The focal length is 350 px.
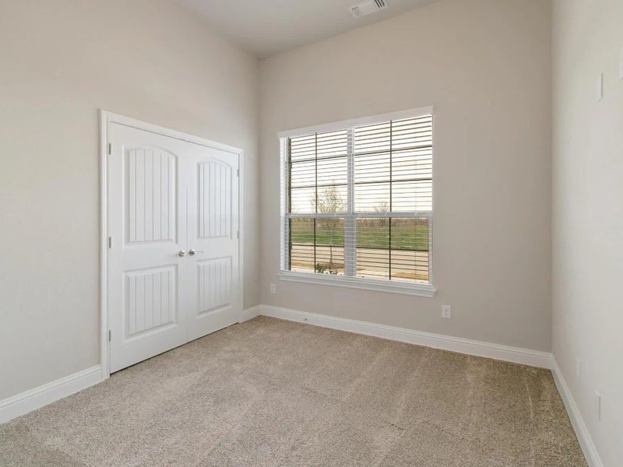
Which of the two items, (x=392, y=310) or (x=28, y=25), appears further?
(x=392, y=310)

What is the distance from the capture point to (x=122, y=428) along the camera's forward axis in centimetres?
201

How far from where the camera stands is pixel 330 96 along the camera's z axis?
13.0 feet

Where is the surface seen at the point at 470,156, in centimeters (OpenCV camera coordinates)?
(145, -71, 322)

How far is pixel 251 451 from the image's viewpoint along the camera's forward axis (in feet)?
6.04

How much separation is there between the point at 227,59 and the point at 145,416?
11.8 ft

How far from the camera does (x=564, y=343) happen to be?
2.47 m

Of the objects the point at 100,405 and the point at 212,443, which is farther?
the point at 100,405

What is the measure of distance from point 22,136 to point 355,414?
2.80m

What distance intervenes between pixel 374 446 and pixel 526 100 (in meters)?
2.91

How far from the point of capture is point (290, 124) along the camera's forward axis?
166 inches

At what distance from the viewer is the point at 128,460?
1.74 m

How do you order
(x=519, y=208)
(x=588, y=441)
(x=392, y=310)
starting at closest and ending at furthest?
(x=588, y=441), (x=519, y=208), (x=392, y=310)

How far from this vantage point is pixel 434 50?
336 cm

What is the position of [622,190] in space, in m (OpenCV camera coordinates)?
(1.21, -0.17, 1.40)

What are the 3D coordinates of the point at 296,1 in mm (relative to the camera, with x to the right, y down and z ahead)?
(-147, -2187, 3250)

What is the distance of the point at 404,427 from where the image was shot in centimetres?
209

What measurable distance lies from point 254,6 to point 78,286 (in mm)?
2964

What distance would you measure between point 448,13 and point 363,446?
364cm

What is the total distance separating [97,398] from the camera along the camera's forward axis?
2.36 m

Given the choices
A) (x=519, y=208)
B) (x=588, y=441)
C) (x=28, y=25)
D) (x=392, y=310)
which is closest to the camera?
(x=588, y=441)

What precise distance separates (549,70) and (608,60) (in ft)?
5.16

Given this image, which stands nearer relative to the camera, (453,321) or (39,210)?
(39,210)
